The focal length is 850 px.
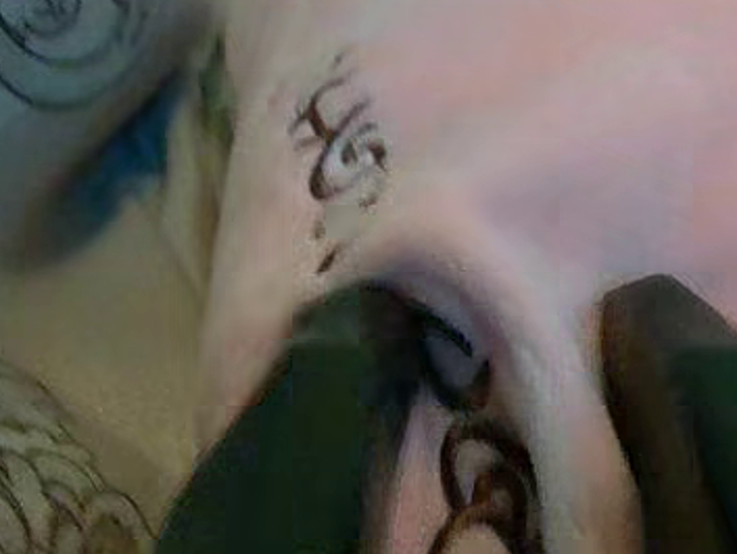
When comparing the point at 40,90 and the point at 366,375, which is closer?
the point at 366,375

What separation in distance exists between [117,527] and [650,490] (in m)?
0.105

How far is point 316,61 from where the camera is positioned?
0.154 m

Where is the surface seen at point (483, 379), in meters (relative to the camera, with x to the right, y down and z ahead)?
(0.012, 0.011, 0.091)

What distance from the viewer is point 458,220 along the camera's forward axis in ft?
0.317

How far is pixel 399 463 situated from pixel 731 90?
2.76 inches

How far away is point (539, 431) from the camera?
3.34 inches

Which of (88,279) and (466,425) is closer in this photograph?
(466,425)

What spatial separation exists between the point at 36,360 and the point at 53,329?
0.45 inches

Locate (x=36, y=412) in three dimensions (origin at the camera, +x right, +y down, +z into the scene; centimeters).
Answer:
(-6.3, 2.6, 16.4)

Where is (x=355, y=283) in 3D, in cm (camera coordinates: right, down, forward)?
(-0.1, 0.1, 10.1)

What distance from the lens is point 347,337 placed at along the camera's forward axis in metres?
0.084

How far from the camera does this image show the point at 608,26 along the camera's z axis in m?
0.121

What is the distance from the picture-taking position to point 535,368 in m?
0.087

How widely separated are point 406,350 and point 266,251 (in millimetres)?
46

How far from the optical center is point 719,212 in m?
0.105

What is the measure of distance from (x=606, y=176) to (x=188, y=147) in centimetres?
16.9

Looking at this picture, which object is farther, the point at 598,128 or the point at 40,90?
the point at 40,90

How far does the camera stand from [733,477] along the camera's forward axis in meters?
0.063

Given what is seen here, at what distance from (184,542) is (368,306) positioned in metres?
0.035

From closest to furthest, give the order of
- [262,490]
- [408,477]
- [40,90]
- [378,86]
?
[262,490]
[408,477]
[378,86]
[40,90]

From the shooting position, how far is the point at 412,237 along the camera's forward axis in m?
0.097

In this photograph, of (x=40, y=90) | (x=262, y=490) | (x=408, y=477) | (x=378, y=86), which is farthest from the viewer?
(x=40, y=90)
